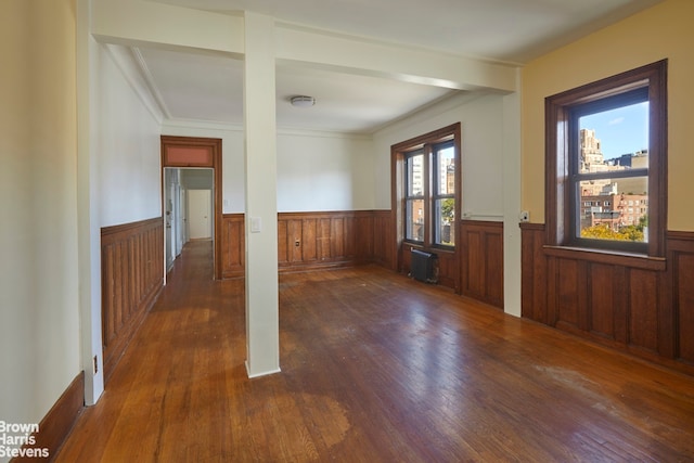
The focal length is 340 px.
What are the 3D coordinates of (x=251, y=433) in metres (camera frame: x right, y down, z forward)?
(-0.53, 1.11, 1.88)

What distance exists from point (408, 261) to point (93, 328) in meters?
4.70

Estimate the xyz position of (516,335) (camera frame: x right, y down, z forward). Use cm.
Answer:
(161, 99, 325)

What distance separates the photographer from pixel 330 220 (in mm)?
6832

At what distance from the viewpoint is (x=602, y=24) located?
9.21 ft

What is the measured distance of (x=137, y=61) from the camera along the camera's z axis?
3271mm

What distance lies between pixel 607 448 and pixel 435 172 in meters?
4.20

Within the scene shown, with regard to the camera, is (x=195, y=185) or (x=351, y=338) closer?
(x=351, y=338)

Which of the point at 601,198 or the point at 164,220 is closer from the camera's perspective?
the point at 601,198

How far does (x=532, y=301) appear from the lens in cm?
361

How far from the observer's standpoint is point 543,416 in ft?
6.54

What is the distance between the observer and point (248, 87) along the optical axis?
2490 millimetres

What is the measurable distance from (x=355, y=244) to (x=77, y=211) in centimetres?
526

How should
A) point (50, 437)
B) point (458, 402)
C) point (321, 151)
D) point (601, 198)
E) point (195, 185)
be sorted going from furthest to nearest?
point (195, 185) > point (321, 151) > point (601, 198) > point (458, 402) > point (50, 437)

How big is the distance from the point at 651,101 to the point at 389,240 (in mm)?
4299

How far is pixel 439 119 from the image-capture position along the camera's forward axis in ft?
16.4

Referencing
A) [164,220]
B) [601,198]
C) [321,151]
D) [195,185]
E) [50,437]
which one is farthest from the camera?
[195,185]

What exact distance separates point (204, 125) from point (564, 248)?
18.1ft

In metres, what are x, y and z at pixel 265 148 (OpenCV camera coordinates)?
(-0.61, -0.62, 2.54)

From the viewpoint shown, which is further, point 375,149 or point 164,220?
point 375,149

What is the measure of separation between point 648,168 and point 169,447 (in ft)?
12.2

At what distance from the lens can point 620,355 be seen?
2799 millimetres

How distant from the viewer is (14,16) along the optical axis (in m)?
1.44
